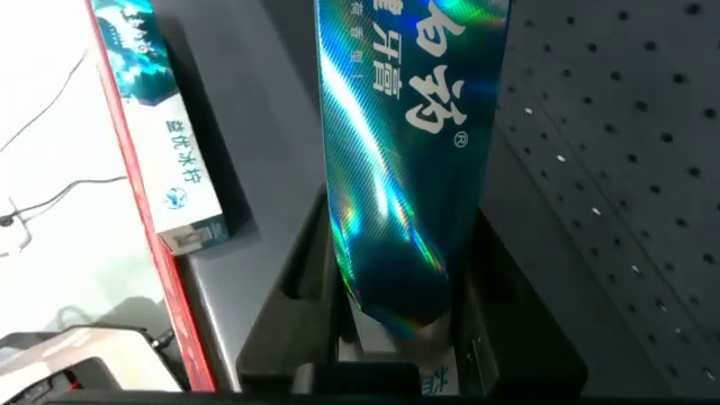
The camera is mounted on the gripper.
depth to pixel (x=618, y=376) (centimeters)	27.3
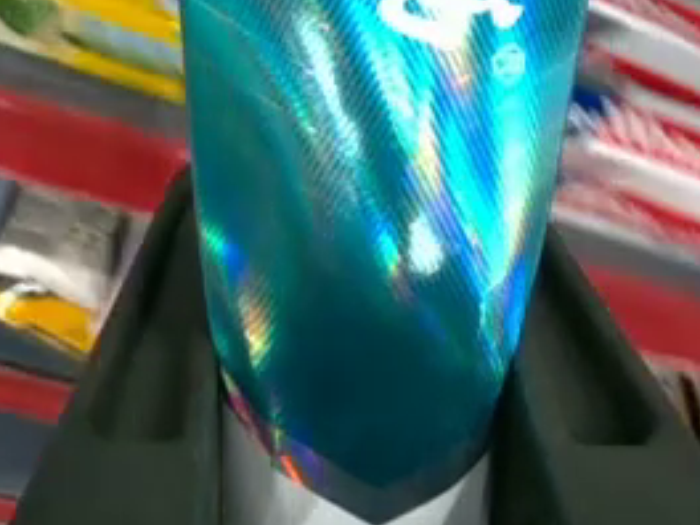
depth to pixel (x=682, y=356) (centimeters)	45.9
